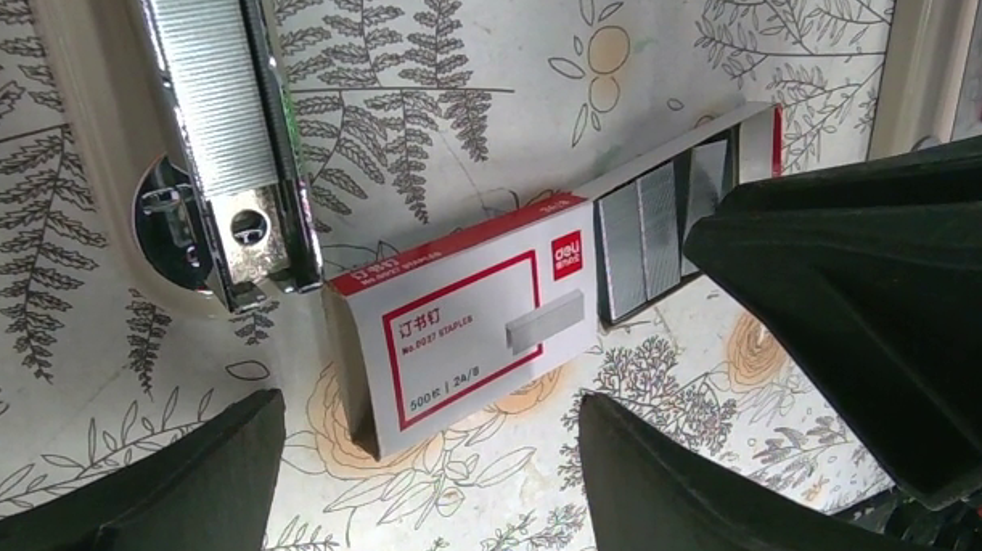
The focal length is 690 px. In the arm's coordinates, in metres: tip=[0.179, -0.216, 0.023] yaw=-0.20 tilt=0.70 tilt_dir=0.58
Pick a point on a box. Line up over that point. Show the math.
Box: pixel (460, 317)
Going straight down, the gripper lands at: (432, 402)
Error right in the image ≈ 0.006 m
Error up in the image ≈ 0.019 m
Image right, in the arm's axes = (cos(yaw), sin(yaw)) = (cos(-0.20), sin(-0.20)) = (0.980, -0.199)
Image up, in the arm's axes = (-sin(yaw), cos(yaw)) = (0.199, 0.980)
Move = error right × image right + error up × image up = 0.006 × (0.980, -0.199) + 0.019 × (0.199, 0.980) = (0.010, 0.017) m
Target = tip + move = (0.179, -0.216) + (0.010, 0.017) = (0.189, -0.199) m
Length of the move = √(0.010² + 0.017²) = 0.01972 m
Already lined up (within 0.02 m)? 0.01972 < 0.02, so yes
